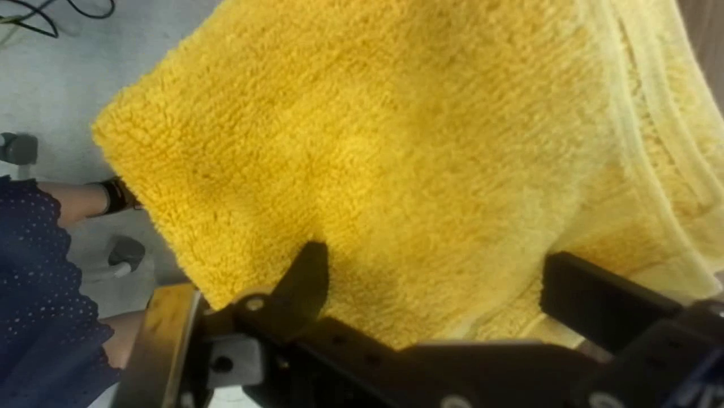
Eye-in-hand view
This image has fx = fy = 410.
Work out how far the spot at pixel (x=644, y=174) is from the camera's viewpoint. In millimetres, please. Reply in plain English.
From the lens, the spot at pixel (x=644, y=174) is about 128 millimetres away.
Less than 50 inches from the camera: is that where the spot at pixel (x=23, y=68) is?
yes
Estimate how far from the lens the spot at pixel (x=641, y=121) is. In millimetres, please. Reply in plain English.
The camera sees the spot at pixel (x=641, y=121) at a depth of 128 millimetres.
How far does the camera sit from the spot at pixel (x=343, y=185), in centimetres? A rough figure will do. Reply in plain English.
Along the camera's viewing axis, the spot at pixel (x=343, y=185) is 13 centimetres out.
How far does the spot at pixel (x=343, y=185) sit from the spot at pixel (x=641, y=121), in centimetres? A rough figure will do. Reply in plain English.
The distance of the spot at pixel (x=641, y=121) from the spot at pixel (x=343, y=185) is about 9 centimetres.
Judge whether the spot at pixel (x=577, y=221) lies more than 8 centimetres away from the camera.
yes
